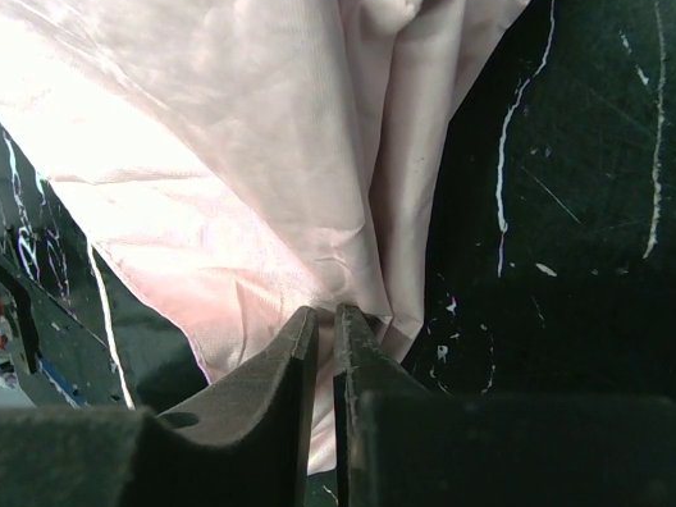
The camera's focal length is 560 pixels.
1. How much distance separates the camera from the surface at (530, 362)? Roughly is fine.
0.12m
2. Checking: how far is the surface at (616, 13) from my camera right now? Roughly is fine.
0.09m
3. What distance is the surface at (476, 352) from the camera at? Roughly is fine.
0.13m
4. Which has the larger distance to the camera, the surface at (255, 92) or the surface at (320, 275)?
the surface at (320, 275)
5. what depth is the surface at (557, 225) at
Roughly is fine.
0.11m
